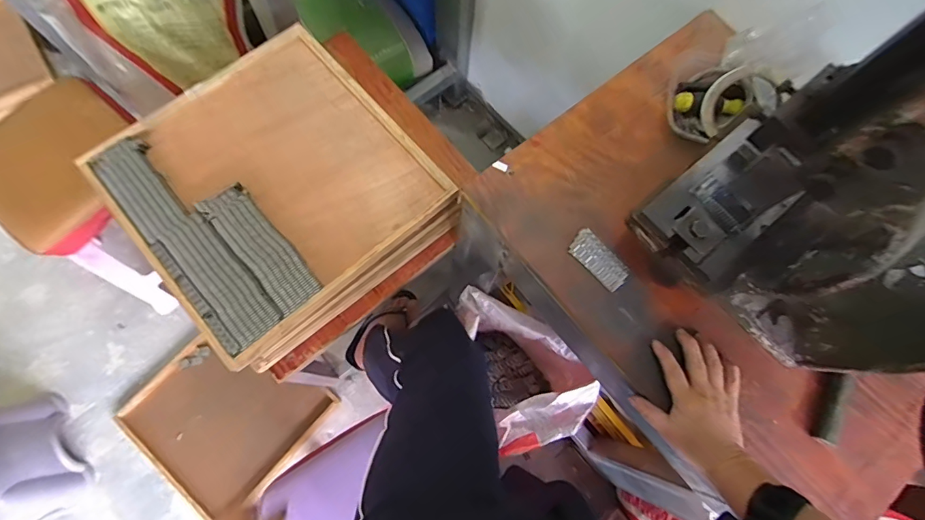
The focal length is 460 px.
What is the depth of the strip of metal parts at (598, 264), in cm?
57.7
